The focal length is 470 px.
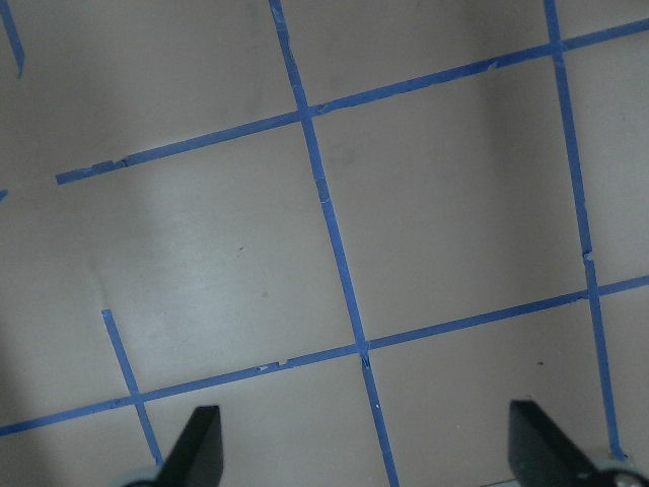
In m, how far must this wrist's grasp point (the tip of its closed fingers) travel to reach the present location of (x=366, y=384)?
0.351

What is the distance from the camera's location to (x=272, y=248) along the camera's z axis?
47.2 centimetres

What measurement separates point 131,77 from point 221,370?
30.4 cm

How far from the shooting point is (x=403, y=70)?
43.7cm

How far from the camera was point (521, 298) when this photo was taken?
1.568 ft

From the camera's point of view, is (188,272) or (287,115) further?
(188,272)

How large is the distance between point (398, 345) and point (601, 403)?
22.7 cm

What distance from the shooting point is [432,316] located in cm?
48.3

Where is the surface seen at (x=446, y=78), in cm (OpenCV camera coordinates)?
(11.2, -15.3, 43.8)

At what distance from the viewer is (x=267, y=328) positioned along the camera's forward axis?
19.22 inches

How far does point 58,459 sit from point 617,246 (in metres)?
0.634

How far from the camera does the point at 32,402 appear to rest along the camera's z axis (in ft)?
1.667

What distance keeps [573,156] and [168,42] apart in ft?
1.298

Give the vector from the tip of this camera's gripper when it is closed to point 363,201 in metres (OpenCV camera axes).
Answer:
(0.024, -0.099, 0.301)

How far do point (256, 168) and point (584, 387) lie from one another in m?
0.409

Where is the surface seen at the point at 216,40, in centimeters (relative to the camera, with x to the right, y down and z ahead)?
(-10.2, -18.8, 43.5)

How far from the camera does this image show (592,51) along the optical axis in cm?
43.1

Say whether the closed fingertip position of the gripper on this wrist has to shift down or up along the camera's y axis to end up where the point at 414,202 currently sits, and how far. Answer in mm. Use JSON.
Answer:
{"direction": "up", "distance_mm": 98}

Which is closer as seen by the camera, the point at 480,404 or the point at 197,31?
the point at 197,31

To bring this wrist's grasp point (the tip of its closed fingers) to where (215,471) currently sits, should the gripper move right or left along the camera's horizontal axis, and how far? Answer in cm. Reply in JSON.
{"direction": "left", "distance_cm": 4.4}

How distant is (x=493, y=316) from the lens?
48.2 centimetres

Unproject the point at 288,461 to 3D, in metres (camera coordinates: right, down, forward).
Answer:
(-0.042, 0.239, 0.517)

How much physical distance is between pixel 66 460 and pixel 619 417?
1.983ft

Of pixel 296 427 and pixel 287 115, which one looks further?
pixel 296 427

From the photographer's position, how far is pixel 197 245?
1.550 ft
